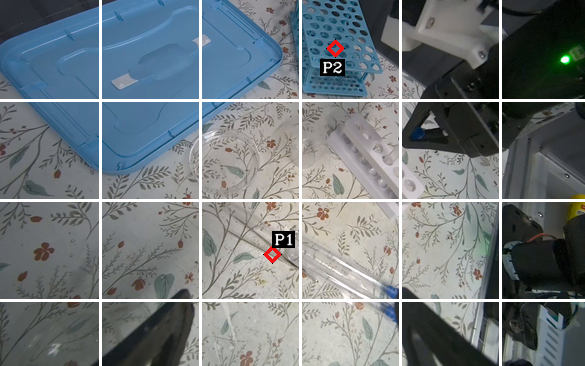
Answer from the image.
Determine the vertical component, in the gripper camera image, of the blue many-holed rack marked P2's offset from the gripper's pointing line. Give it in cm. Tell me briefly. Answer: 12.2 cm up relative to the gripper axis.
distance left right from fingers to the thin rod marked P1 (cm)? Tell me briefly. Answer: Best guess: 2.3 cm left.
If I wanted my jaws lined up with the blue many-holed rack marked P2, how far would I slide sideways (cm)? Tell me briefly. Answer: Approximately 7.6 cm right.
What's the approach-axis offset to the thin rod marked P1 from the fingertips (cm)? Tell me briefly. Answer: Looks like 13.0 cm.
